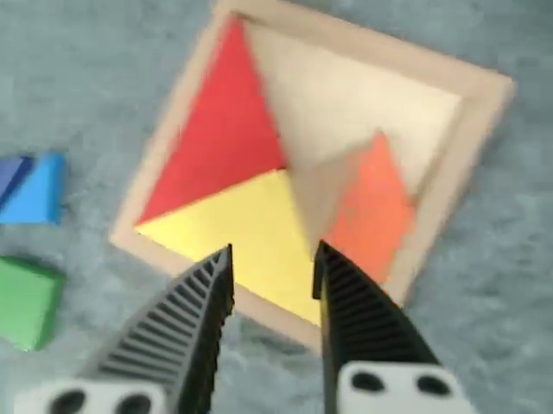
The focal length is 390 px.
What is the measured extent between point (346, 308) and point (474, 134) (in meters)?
0.086

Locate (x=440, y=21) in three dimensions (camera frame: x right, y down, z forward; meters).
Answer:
(0.064, -0.073, 0.153)

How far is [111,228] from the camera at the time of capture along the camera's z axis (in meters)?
0.183

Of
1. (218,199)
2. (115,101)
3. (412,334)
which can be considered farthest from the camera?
(115,101)

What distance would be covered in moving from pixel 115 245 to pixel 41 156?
0.199 ft

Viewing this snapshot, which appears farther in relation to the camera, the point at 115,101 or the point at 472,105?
the point at 115,101

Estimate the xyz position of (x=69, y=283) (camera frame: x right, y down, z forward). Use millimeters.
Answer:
(-98, 36, 187)

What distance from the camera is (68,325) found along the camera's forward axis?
7.36 inches

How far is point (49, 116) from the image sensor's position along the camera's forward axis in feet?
0.634

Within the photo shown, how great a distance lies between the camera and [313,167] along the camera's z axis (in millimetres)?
159

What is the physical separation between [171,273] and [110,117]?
81 millimetres

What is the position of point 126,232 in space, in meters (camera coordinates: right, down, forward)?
(-0.065, 0.011, 0.170)

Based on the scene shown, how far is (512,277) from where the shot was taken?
143mm

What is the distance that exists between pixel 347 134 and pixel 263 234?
0.173ft

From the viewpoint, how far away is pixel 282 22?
158 millimetres

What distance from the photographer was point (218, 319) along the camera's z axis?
10.4 cm

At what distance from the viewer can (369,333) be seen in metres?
0.088

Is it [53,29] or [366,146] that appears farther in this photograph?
[53,29]

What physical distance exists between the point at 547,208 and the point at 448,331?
0.188ft

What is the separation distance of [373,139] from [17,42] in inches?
7.34

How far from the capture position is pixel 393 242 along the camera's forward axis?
143mm

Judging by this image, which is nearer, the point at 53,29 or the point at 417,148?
the point at 417,148

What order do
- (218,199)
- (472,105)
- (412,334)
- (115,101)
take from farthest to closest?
1. (115,101)
2. (218,199)
3. (472,105)
4. (412,334)
